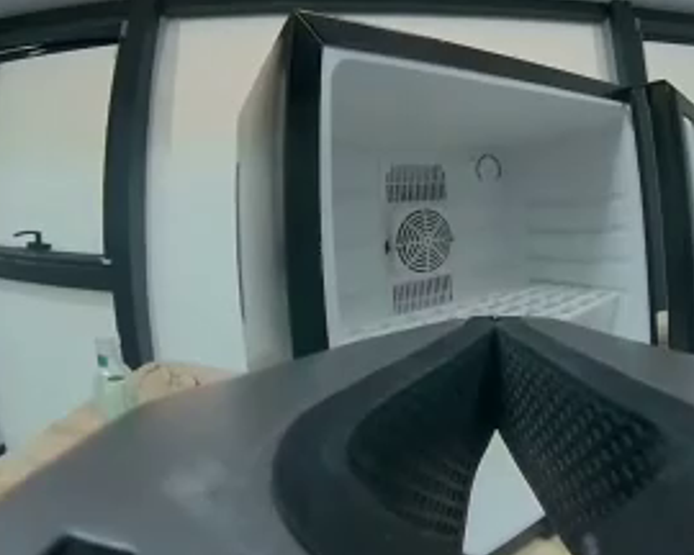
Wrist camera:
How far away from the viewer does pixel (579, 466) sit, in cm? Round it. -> Somewhere near 8 cm.
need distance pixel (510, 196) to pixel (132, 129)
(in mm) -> About 1147 mm apart.
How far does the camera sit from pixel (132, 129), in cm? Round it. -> Depth: 116 cm.
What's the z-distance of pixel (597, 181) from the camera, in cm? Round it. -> Approximately 41 cm.
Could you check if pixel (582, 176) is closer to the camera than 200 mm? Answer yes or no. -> No.
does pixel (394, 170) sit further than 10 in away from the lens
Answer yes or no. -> Yes.
